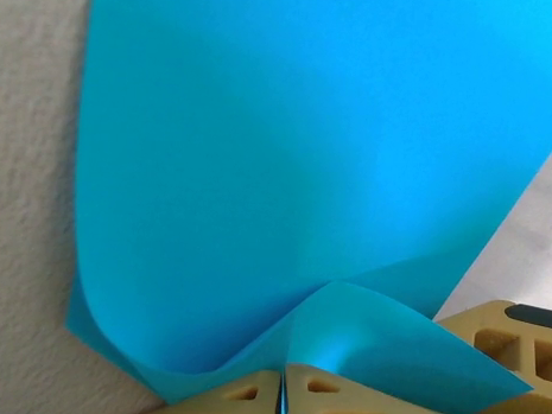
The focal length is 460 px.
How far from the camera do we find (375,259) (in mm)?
94

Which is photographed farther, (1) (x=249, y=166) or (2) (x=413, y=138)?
(2) (x=413, y=138)

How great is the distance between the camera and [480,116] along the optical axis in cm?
9.3

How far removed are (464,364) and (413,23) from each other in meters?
0.074

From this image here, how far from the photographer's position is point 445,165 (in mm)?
94

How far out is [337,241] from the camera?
8.3cm

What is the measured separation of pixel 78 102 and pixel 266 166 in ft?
0.088

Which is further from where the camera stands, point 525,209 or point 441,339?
point 525,209

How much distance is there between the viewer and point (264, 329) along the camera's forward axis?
82mm

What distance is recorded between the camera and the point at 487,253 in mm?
133

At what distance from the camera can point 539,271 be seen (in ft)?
0.583

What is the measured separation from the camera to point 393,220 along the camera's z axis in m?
0.091

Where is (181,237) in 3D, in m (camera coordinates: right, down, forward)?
(-0.013, 0.004, 0.061)

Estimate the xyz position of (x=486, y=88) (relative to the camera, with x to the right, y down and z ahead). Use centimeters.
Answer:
(4.1, -2.3, 9.0)

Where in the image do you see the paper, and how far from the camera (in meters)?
(315, 113), 0.065 meters

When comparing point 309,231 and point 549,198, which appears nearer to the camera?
point 309,231

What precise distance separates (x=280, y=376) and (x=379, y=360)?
0.103 feet
